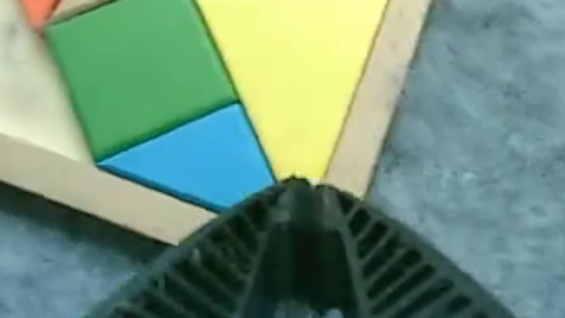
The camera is 17 centimetres above the floor.
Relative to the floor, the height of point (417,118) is 0 centimetres.
